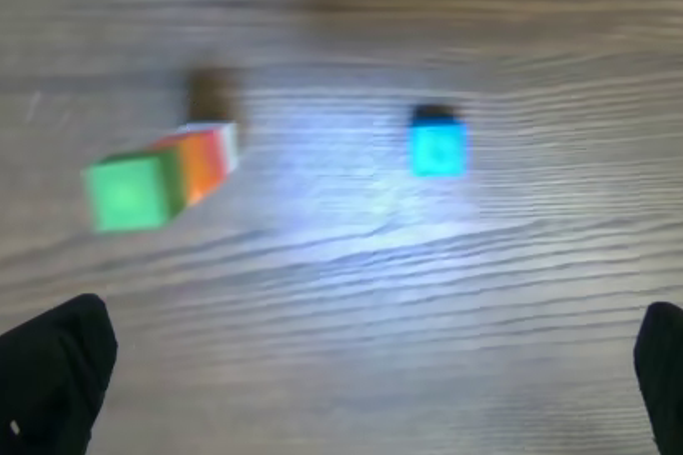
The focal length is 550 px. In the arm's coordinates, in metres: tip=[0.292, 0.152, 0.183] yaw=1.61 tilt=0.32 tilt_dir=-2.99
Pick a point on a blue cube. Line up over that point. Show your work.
Blue cube: at (435, 144)
Spot straight below the gripper: (389, 152)
Error right in the image ≈ 0.023 m
Error up in the image ≈ 0.009 m
Image right, in the arm's axes = (cos(yaw), sin(yaw)) = (cos(1.61), sin(1.61)) = (-0.039, 0.999)
Image up, in the arm's axes = (-sin(yaw), cos(yaw)) = (-0.999, -0.039)
Move = error right × image right + error up × image up = 0.023 × (-0.039, 0.999) + 0.009 × (-0.999, -0.039) = (-0.010, 0.023) m
Target = tip + move = (0.292, 0.152) + (-0.010, 0.023) = (0.282, 0.175) m
Length of the move = √((-0.010)² + 0.023²) = 0.025 m
Lined up to begin with (within 0.02 m)? 0.025 ≥ 0.02, so no
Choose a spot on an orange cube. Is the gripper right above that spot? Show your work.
Orange cube: at (197, 164)
Spot straight below the gripper: (389, 152)
Error right in the image ≈ -0.082 m
Error up in the image ≈ 0.003 m
Image right, in the arm's axes = (cos(yaw), sin(yaw)) = (cos(1.61), sin(1.61)) = (-0.039, 0.999)
Image up, in the arm's axes = (-sin(yaw), cos(yaw)) = (-0.999, -0.039)
Move = error right × image right + error up × image up = -0.082 × (-0.039, 0.999) + 0.003 × (-0.999, -0.039) = (0.000, -0.082) m
Target = tip + move = (0.292, 0.152) + (0.000, -0.082) = (0.292, 0.070) m
Length of the move = √(0.000² + (-0.082)²) = 0.082 m
Lined up (within 0.02 m)? 0.082 ≥ 0.02, so no
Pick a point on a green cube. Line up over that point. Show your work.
Green cube: at (127, 190)
Spot straight below the gripper: (389, 152)
Error right in the image ≈ -0.094 m
Error up in the image ≈ 0.000 m
Image right, in the arm's axes = (cos(yaw), sin(yaw)) = (cos(1.61), sin(1.61)) = (-0.039, 0.999)
Image up, in the arm's axes = (-sin(yaw), cos(yaw)) = (-0.999, -0.039)
Move = error right × image right + error up × image up = -0.094 × (-0.039, 0.999) + 0.000 × (-0.999, -0.039) = (0.004, -0.094) m
Target = tip + move = (0.292, 0.152) + (0.004, -0.094) = (0.296, 0.058) m
Length of the move = √(0.004² + (-0.094)²) = 0.094 m
Lined up to begin with (within 0.02 m)? 0.094 ≥ 0.02, so no
